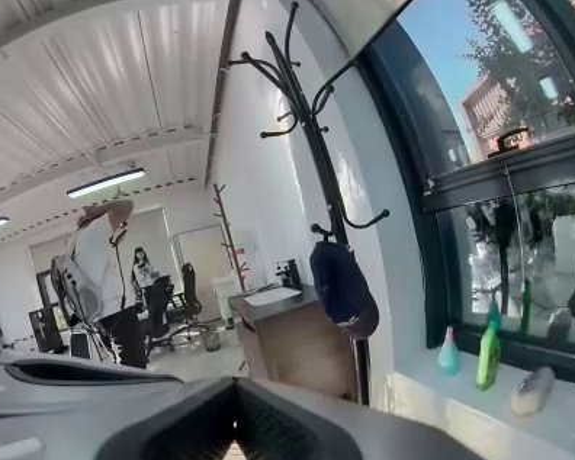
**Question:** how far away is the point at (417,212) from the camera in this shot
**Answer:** About 88 cm.

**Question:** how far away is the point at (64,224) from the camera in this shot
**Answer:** About 275 cm.

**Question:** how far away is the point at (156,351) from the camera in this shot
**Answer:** About 228 cm.

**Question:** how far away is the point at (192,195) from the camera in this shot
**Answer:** About 375 cm.

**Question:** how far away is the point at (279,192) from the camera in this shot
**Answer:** About 146 cm.

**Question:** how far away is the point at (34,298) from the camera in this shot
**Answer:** About 223 cm.

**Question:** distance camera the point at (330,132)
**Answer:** 90 cm from the camera.

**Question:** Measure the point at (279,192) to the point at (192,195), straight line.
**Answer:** Just about 285 cm.

